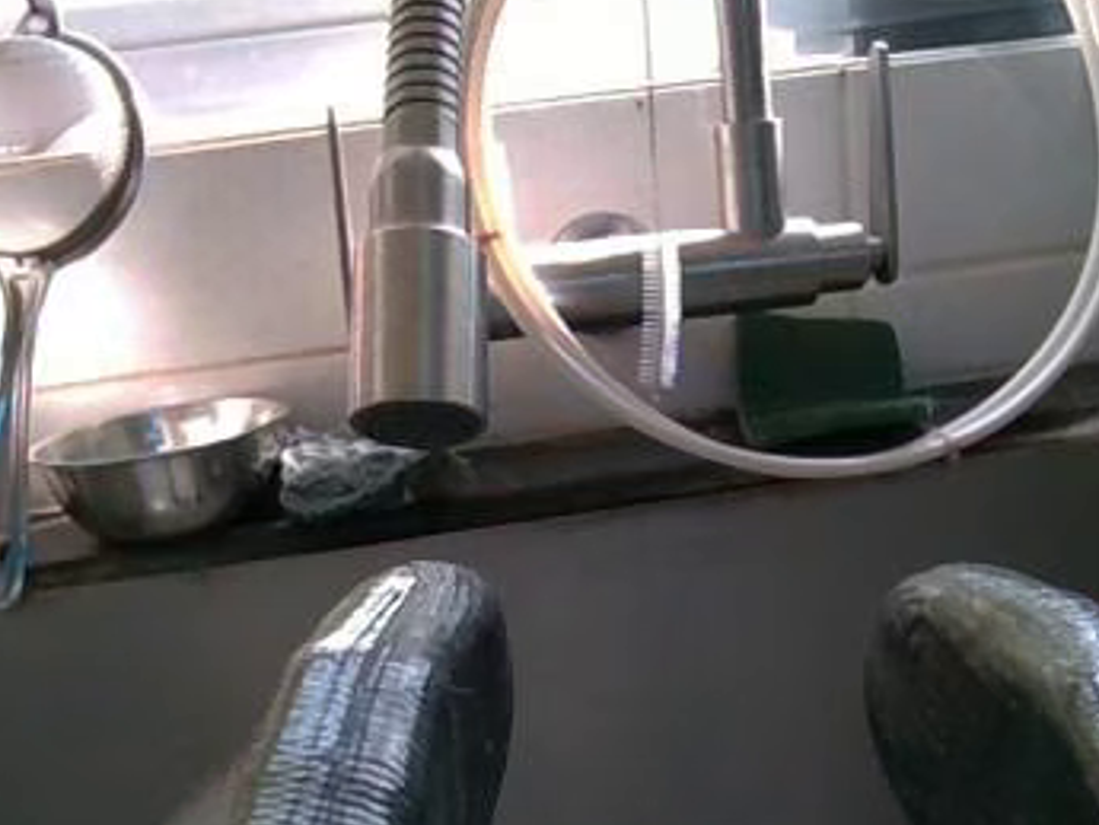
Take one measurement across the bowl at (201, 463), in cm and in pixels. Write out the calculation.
Actual span ≈ 6.9 cm
Edge pixels: (59, 499), (282, 444)
Apparent span = √((282 − 59)² + (499 − 444)²) = 230 px
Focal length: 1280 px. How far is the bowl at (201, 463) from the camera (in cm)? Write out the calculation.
Distance = focal length × actual span / apparent span = 1280 × 6.9 / 230 = 38.4 cm
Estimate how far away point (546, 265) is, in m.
0.401
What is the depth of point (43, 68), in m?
0.400
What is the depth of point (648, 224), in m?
0.431
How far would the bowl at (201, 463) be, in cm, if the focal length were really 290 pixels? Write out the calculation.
Distance = focal length × actual span / apparent span = 290 × 6.9 / 230 = 8.7 cm
